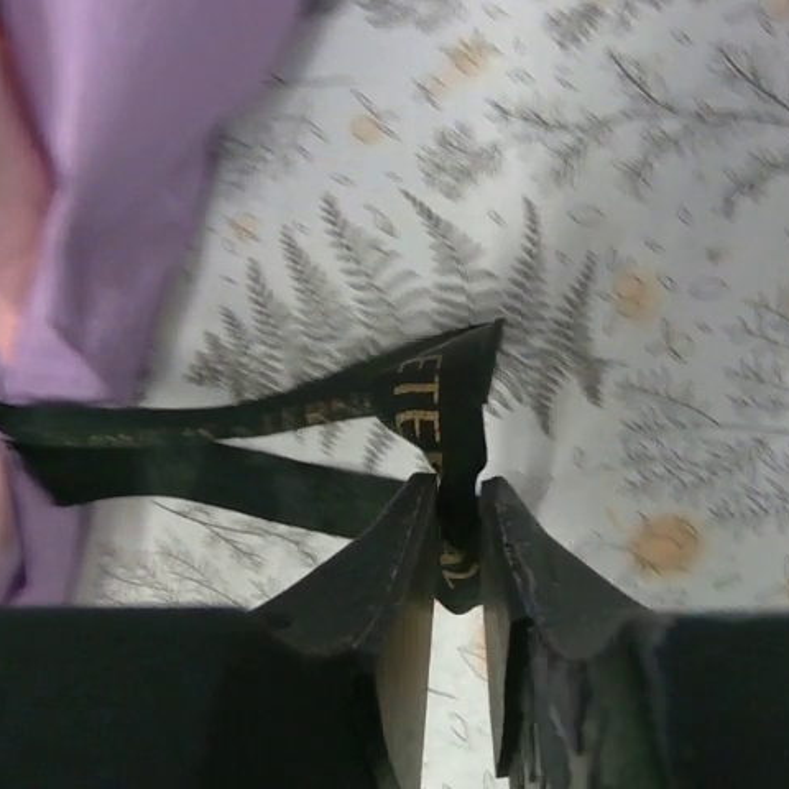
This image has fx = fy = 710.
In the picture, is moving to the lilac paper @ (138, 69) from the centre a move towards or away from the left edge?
towards
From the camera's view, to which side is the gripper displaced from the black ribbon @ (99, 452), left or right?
right
